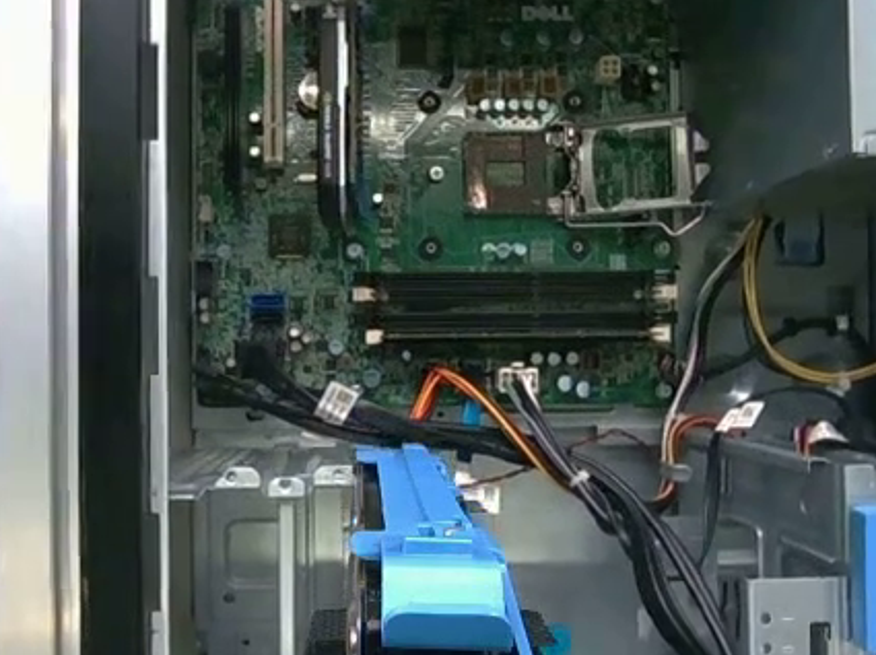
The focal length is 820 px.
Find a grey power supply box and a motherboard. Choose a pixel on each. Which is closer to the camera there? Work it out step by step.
Grey power supply box: at (852, 1), depth ~ 27.7 cm
Motherboard: at (444, 155), depth ~ 41.6 cm
Compare the depths: 27.7 < 41.6
Answer: grey power supply box
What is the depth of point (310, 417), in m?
0.353
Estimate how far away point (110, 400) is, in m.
0.256
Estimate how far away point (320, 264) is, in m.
0.415
